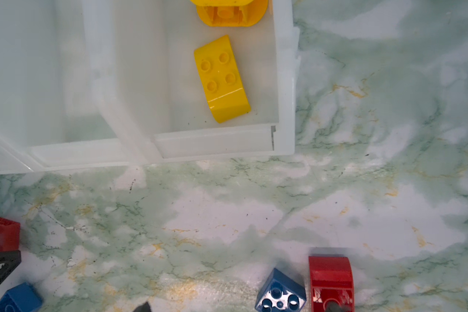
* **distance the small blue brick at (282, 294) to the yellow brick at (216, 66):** 184 millimetres
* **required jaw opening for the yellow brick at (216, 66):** 30 millimetres
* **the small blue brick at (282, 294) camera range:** 205 millimetres
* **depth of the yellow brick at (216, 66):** 202 millimetres
